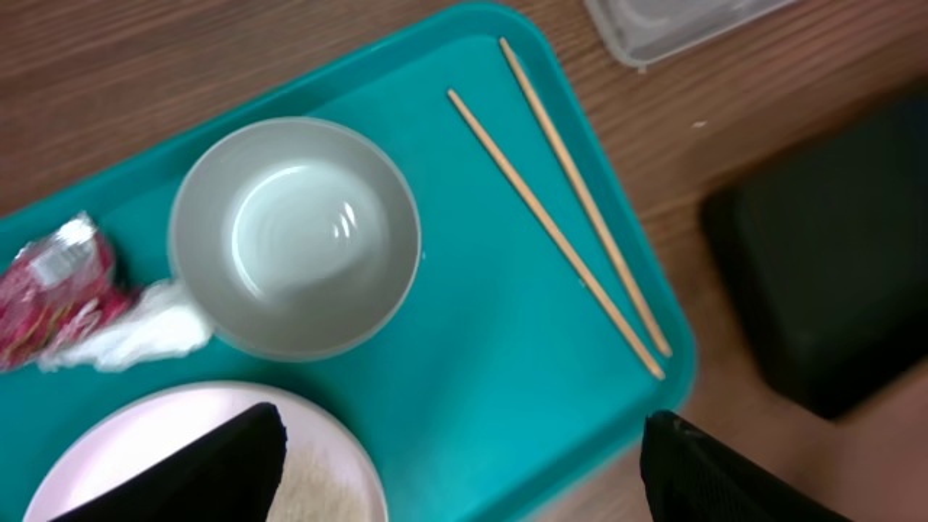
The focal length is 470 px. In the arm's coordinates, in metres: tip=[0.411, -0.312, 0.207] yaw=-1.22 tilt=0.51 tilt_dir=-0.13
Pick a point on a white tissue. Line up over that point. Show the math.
White tissue: at (163, 328)
Where the gripper would land: (388, 324)
Error right in the image ≈ -0.111 m
Error up in the image ≈ -0.003 m
Image right, in the arm's axes = (cos(yaw), sin(yaw)) = (cos(-1.22), sin(-1.22)) = (0.344, -0.939)
Image up, in the arm's axes = (-sin(yaw), cos(yaw)) = (0.939, 0.344)
Move = error right · image right + error up · image up = -0.111 · (0.344, -0.939) + (-0.003) · (0.939, 0.344) = (-0.041, 0.103) m
Goal = tip + move = (0.411, -0.312) + (-0.041, 0.103) = (0.370, -0.209) m
Length of the move = √((-0.041)² + 0.103²) = 0.111 m
Lined up to begin with (within 0.02 m)? 0.111 ≥ 0.02, so no
